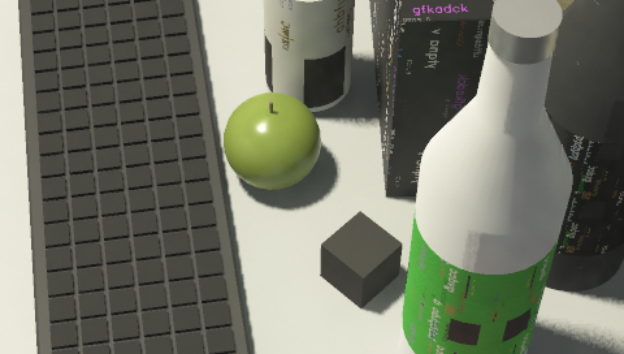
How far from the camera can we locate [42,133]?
924 millimetres

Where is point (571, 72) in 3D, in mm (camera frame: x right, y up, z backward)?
(136, 55, -727)

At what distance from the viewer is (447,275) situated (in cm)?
71.0

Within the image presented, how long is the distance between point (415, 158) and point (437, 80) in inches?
2.99

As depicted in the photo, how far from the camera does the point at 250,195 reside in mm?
912

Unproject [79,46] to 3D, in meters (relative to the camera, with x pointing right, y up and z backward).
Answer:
(-0.167, 0.094, -0.972)

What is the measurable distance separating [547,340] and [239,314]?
19.1cm

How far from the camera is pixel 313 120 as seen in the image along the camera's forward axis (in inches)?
35.14

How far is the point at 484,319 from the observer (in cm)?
73.2

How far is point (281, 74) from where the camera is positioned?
0.927 meters

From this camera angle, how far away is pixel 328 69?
3.011 feet

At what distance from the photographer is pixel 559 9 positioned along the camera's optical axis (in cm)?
60.1

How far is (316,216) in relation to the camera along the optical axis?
2.960ft

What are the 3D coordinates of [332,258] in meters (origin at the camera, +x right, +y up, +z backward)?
(0.013, -0.051, -0.846)
